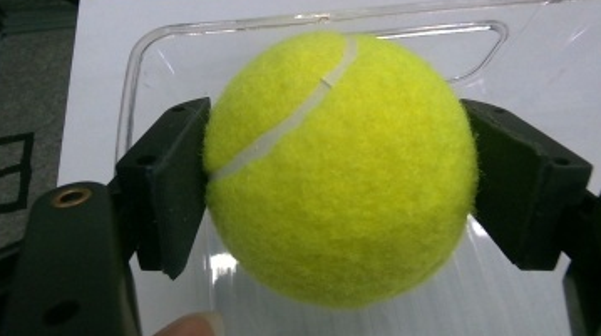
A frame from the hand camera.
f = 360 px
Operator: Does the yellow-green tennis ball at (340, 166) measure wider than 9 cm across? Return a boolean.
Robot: false
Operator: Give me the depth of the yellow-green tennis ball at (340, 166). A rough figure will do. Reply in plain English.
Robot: Seen from the camera, the yellow-green tennis ball at (340, 166) lies at a depth of 7 cm.
